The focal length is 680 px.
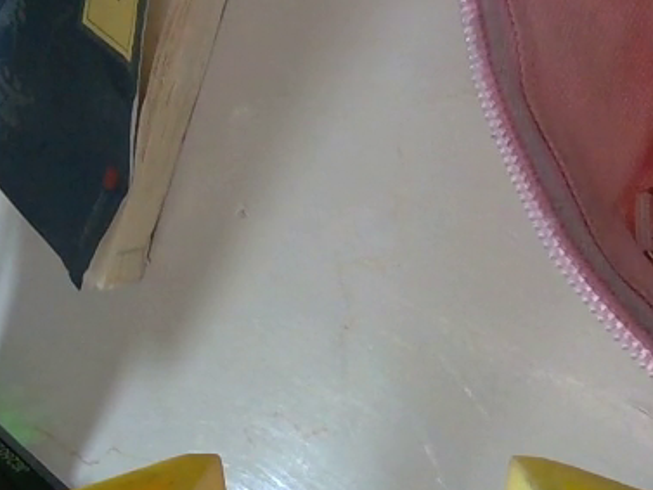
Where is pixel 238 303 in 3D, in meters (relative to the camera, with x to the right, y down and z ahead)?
(-0.029, 0.019, 0.227)

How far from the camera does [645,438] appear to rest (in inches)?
6.15

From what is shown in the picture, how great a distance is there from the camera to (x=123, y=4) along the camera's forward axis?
0.210 metres

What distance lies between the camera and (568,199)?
102 mm

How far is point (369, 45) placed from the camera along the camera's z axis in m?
0.181

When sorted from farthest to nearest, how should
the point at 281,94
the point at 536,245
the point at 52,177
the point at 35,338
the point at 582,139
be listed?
the point at 35,338 → the point at 52,177 → the point at 281,94 → the point at 536,245 → the point at 582,139

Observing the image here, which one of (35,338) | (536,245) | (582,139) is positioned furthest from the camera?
(35,338)

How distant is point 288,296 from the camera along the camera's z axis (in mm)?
214

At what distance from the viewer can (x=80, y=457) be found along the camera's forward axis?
11.89 inches

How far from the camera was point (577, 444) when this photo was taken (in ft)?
0.545

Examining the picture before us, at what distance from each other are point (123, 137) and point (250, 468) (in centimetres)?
12.0

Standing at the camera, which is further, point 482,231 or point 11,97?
point 11,97

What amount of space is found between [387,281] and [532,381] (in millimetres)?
48

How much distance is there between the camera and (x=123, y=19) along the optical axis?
0.211 metres

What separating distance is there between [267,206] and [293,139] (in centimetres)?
2.4

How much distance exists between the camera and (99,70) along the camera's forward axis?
0.224m

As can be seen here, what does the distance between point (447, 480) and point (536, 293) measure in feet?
0.206

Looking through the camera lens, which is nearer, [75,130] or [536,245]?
[536,245]

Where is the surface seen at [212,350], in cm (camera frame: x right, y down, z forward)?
(-4.0, 3.7, 23.9)

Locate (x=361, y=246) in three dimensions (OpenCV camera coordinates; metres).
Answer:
(0.010, 0.000, 0.194)

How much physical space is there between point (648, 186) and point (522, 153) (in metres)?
0.029

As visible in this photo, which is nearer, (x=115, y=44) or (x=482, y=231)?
(x=482, y=231)
